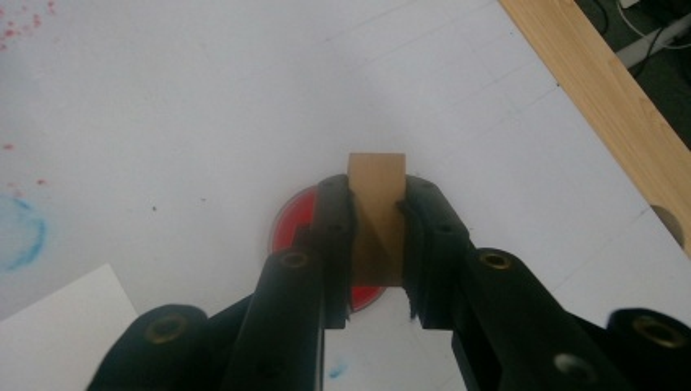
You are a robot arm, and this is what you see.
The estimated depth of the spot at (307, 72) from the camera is 25cm.
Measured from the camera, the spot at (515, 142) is 27cm away.
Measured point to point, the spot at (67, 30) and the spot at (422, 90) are 24cm apart.
